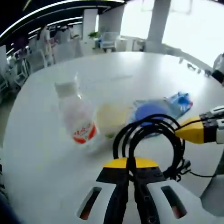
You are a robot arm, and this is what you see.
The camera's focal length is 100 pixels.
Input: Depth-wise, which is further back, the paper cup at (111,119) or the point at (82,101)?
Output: The paper cup at (111,119)
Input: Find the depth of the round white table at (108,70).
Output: 56.3 centimeters
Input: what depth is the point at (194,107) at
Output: 34.5 centimeters
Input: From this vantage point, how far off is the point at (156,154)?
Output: 21.7 centimeters
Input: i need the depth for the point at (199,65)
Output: 129.4 centimeters
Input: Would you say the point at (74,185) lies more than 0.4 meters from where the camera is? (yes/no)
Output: No
